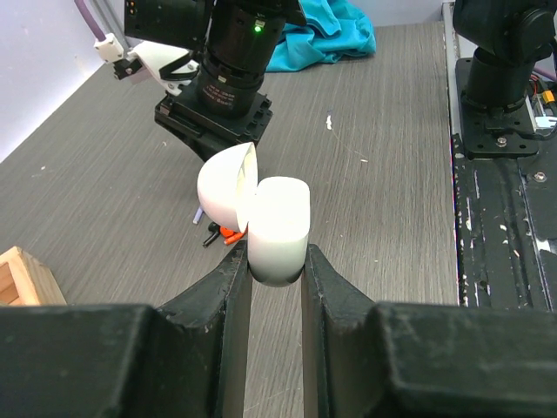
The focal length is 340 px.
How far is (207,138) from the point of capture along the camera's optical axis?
33.3 centimetres

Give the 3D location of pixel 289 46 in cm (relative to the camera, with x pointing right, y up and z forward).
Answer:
(1.8, 26.6, 55.3)

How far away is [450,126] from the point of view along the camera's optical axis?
42.0cm

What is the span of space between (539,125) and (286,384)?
391 mm

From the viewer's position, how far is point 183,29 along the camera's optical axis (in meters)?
0.24

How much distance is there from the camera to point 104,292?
0.36 m

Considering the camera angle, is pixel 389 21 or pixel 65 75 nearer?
pixel 389 21

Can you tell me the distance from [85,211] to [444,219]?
43.8 centimetres

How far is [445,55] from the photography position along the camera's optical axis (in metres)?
0.52

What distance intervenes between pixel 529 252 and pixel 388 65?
0.35 m

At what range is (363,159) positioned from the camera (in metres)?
0.41

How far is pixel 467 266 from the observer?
0.30 meters

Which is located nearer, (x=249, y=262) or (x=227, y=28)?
(x=249, y=262)

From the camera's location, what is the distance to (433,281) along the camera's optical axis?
11.71 inches

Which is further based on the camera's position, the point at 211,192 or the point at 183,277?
the point at 183,277

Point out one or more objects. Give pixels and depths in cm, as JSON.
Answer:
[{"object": "white charging case", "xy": [278, 226], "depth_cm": 10.8}]

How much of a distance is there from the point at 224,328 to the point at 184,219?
350 mm

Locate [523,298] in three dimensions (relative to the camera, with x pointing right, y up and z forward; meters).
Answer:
(0.198, -0.071, 0.273)
